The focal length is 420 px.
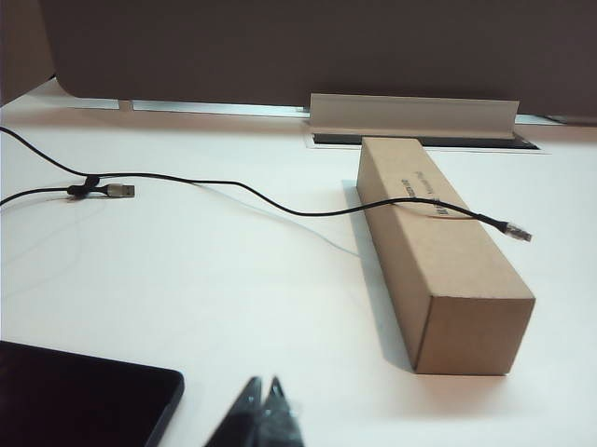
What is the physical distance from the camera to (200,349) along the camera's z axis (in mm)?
296

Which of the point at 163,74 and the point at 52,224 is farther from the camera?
the point at 163,74

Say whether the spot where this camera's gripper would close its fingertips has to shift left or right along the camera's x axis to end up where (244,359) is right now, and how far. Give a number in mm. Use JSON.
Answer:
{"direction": "left", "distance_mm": 33}

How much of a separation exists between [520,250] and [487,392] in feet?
0.655

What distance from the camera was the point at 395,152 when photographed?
46.6 cm

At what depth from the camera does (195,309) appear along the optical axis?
1.080ft

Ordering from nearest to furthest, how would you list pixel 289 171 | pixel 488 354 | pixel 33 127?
pixel 488 354 → pixel 289 171 → pixel 33 127

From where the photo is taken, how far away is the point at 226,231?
1.406 feet

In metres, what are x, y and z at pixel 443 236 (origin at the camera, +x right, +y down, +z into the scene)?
(0.103, 0.009, 0.319)

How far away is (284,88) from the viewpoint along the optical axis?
741 millimetres

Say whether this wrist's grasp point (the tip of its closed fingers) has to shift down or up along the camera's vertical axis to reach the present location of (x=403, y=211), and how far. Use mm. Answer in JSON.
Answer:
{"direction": "up", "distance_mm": 49}

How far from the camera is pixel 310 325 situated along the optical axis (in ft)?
1.058

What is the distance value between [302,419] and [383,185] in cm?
21.9

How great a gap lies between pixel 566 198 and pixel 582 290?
206 millimetres

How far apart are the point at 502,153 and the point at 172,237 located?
534 millimetres

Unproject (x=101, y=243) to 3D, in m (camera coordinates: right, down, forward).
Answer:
(-0.192, 0.018, 0.398)

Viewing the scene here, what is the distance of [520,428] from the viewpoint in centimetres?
25.9

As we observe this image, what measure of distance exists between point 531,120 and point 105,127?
0.788 m

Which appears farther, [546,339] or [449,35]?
[449,35]

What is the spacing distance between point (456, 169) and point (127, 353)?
49.4cm

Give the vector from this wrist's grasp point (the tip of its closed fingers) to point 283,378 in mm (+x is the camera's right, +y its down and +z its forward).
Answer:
(-6, 64, 185)

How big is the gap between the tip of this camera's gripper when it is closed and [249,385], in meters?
0.192

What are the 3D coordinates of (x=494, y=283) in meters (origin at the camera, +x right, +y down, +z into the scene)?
(0.120, 0.038, 0.272)

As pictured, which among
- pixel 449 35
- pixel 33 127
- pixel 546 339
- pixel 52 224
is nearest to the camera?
pixel 546 339

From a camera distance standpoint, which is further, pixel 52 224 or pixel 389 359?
pixel 52 224

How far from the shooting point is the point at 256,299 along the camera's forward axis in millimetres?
344

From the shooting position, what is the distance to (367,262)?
0.398 m
